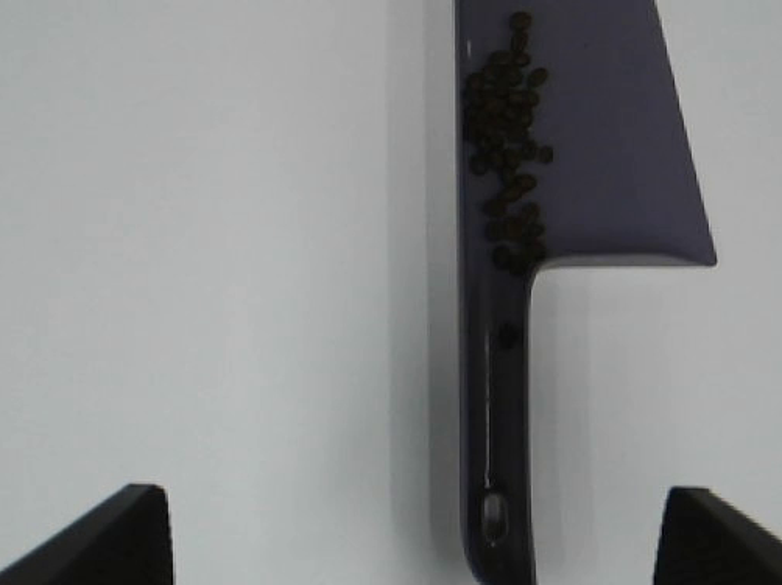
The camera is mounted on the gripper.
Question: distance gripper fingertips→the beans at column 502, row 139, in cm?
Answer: Looks like 29.4 centimetres.

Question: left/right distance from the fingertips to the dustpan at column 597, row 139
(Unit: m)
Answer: 0.093 metres to the right, approximately.

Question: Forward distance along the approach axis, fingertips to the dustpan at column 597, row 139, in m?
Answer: Approx. 0.292 metres.

